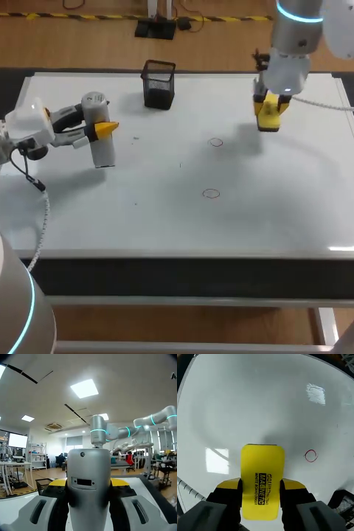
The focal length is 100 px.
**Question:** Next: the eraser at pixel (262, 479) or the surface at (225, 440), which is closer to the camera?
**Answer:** The eraser at pixel (262, 479)

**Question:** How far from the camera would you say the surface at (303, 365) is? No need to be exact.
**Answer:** 20 cm

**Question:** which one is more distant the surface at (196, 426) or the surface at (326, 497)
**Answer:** The surface at (326, 497)

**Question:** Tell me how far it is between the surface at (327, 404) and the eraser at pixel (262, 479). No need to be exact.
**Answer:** 24 cm

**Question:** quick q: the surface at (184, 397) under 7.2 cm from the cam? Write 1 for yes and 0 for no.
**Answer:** 0

